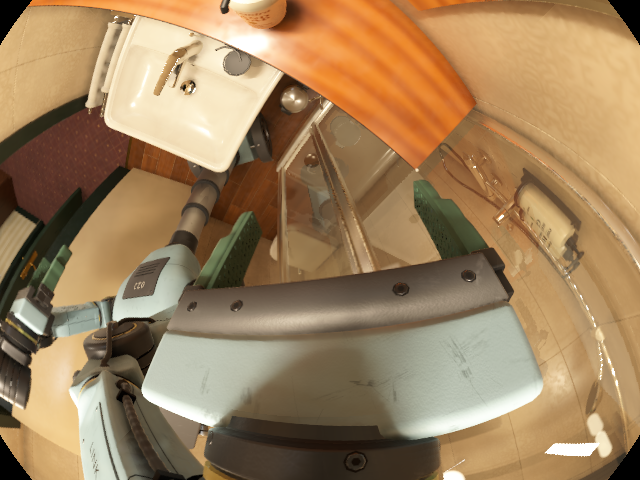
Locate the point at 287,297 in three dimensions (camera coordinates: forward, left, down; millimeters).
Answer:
(66, 10, 17)

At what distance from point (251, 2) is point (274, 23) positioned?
130mm

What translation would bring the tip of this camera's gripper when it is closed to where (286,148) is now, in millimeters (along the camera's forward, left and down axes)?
(1484, 267, -685)

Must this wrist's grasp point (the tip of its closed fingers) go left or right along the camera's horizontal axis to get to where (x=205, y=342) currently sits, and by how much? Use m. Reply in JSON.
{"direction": "left", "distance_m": 0.043}

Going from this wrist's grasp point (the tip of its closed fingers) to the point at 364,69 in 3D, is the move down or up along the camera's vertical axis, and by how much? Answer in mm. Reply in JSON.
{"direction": "up", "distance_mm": 264}

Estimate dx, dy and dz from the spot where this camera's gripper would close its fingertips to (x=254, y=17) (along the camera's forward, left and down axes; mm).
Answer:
(7, 82, -228)

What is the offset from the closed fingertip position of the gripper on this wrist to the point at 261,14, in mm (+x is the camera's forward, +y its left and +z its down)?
(-1, 72, -221)

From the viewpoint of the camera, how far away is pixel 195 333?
0.199 ft

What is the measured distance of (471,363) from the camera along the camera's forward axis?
1.39 inches

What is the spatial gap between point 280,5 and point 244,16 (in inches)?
1.66

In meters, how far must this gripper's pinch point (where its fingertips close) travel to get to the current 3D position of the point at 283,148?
1.657

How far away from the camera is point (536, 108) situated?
174 mm

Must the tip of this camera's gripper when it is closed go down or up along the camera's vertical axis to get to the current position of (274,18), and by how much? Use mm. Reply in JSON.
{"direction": "up", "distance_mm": 263}

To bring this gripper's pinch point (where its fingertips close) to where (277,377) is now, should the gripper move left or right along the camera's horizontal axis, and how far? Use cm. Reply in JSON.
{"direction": "left", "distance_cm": 1.8}

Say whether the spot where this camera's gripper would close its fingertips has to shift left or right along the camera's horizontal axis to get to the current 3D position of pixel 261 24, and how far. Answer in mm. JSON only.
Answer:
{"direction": "left", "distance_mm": 87}

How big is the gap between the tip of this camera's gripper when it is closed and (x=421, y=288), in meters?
0.103

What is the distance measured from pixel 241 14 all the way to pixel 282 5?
5.1cm

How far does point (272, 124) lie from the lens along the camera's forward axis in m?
1.482

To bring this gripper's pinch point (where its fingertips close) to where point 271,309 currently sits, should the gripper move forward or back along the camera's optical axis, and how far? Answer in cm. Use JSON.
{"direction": "back", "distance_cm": 8.8}

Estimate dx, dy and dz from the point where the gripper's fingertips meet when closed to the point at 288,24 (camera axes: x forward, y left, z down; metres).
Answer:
(0.081, 0.057, -0.309)
